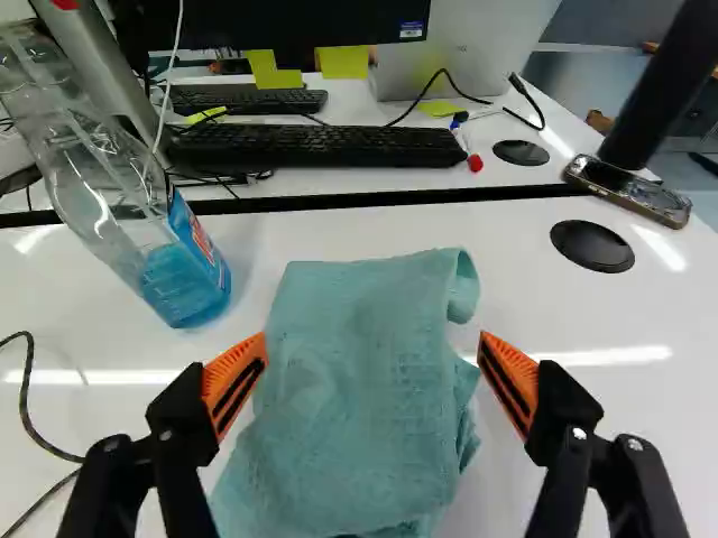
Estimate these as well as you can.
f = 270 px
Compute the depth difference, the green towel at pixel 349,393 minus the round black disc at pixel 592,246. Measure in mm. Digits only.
-146
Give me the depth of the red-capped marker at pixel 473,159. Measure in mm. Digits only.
413
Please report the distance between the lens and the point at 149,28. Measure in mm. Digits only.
334
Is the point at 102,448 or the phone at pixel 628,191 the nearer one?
point at 102,448
